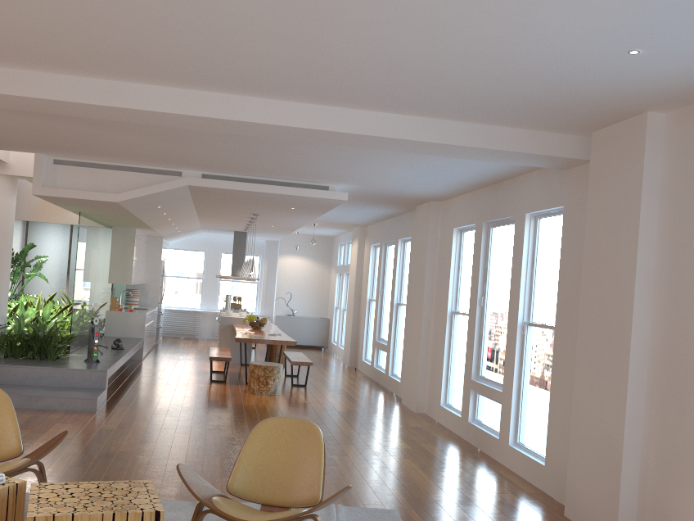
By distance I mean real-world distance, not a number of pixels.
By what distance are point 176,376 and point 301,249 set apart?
23.8ft

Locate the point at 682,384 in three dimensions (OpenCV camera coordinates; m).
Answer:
(1.97, 0.73, 4.27)

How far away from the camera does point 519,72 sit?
13.3 feet

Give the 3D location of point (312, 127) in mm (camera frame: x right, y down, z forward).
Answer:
(-244, -931, 5117)

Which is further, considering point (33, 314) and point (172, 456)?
point (33, 314)

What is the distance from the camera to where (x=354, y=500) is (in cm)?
520

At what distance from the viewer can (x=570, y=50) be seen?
144 inches

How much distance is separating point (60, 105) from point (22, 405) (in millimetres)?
3966

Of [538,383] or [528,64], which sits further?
[538,383]

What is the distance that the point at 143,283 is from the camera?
1480 cm

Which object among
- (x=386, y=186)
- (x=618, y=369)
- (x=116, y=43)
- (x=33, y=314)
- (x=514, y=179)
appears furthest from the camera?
(x=33, y=314)

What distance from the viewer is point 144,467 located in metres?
5.68

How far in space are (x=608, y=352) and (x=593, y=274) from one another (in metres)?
0.59

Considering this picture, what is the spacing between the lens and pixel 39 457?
164 inches

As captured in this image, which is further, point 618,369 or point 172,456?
point 172,456

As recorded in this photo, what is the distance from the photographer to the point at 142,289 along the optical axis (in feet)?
49.3

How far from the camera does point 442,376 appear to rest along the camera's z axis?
8660mm

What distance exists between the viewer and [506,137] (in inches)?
211

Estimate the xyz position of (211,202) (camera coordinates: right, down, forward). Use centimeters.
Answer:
(-182, -77, 977)

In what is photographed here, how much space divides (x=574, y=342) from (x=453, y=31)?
297 centimetres

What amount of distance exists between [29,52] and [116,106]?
2.15 feet

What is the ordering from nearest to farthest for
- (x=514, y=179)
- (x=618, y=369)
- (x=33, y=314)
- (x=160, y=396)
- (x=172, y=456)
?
(x=618, y=369) → (x=172, y=456) → (x=514, y=179) → (x=160, y=396) → (x=33, y=314)

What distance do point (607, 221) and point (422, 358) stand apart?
4563 millimetres
